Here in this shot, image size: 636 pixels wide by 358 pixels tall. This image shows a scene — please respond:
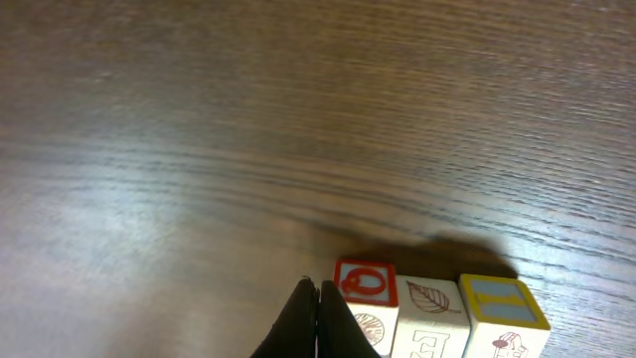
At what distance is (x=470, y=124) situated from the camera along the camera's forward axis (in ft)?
0.430

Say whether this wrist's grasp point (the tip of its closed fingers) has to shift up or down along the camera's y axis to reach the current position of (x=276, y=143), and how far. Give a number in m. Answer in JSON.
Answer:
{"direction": "up", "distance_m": 0.050}

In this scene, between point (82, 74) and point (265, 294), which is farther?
point (265, 294)

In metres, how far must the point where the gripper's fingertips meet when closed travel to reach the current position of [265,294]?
0.099

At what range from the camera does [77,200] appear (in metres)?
0.177

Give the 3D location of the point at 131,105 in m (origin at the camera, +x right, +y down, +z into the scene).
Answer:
(-0.086, -0.034, 0.150)

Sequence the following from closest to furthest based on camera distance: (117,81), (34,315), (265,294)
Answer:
1. (117,81)
2. (265,294)
3. (34,315)

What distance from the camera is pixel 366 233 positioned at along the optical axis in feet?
0.518

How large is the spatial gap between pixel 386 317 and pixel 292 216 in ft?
0.207

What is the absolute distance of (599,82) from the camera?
0.118 metres

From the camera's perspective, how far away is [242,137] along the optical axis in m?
0.148

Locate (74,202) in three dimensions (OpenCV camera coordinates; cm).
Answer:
(-13.5, 1.4, 17.8)

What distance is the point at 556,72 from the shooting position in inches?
4.69

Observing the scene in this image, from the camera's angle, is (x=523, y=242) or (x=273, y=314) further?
(x=273, y=314)

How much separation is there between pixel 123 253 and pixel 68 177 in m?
0.051

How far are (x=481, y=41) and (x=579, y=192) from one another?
0.078 metres

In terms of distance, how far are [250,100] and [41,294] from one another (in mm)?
206

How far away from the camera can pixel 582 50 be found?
0.115m

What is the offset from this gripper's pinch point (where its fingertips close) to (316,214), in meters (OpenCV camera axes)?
(0.001, -0.017, 0.063)

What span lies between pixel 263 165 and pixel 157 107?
56mm

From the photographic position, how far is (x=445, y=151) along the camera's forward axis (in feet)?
0.449

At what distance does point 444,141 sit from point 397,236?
5.0 centimetres

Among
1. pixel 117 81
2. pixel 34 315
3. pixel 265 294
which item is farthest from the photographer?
pixel 34 315

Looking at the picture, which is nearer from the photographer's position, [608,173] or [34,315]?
[608,173]

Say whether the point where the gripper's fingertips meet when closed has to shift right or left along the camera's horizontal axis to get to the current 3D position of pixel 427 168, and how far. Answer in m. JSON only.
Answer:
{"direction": "right", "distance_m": 0.049}

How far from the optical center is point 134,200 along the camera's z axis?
0.171 metres

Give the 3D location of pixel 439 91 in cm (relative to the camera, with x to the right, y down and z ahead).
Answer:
(5.0, -3.4, 12.8)
